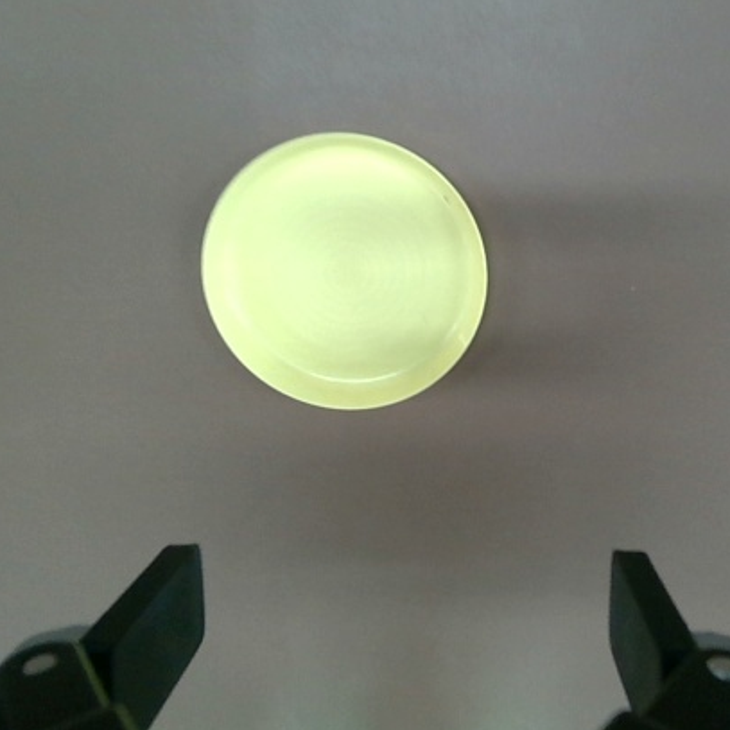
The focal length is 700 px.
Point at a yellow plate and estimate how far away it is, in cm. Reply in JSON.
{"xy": [343, 255], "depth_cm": 46.2}
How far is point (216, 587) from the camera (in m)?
0.54
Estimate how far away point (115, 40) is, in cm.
42.4
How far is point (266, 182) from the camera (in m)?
0.44
